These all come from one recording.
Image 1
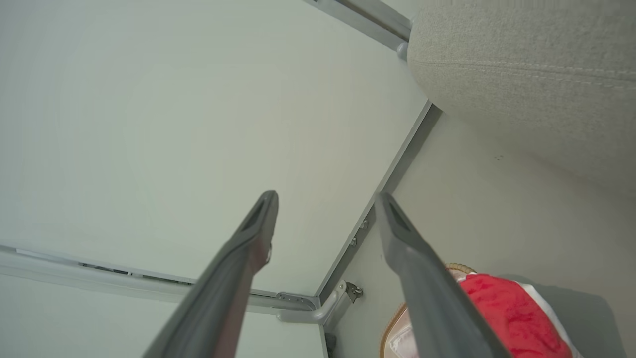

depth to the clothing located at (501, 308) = 29.2cm.
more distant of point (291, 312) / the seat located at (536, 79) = Point (291, 312).
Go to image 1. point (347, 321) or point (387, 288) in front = Point (387, 288).
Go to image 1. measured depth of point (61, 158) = 62.6cm.
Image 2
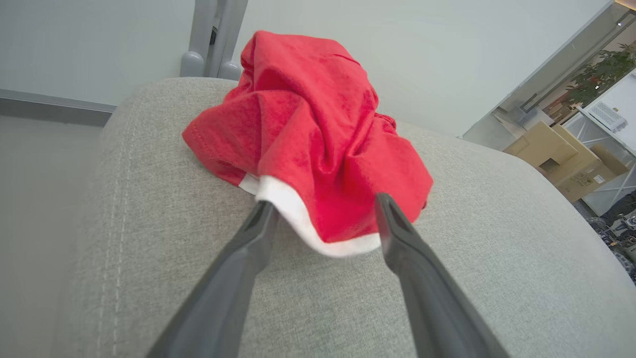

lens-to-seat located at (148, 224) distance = 14.2cm.
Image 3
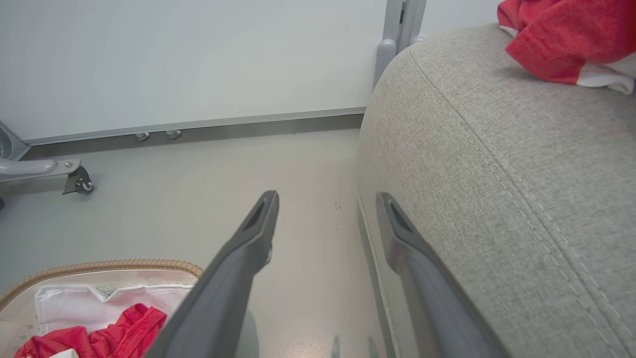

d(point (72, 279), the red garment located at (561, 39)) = 54.7cm.
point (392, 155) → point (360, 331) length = 28.6cm.
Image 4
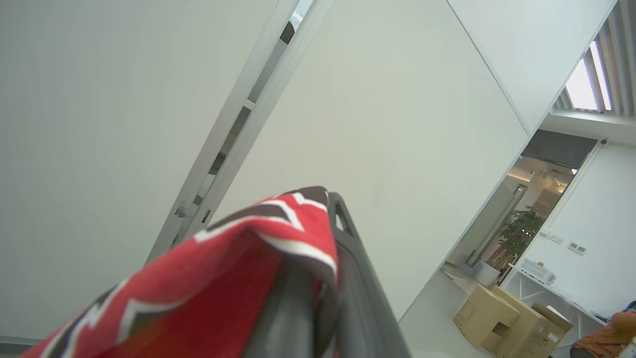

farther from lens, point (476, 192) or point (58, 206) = Point (476, 192).
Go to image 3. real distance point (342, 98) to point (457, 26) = 28.1cm.
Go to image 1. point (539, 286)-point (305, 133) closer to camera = Point (539, 286).
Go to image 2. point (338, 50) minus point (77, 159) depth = -27.4cm.
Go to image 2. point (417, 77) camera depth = 68.1cm.
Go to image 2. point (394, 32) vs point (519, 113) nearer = Point (394, 32).
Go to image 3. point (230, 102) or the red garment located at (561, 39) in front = The red garment located at (561, 39).
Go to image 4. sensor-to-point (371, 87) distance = 61.6cm.
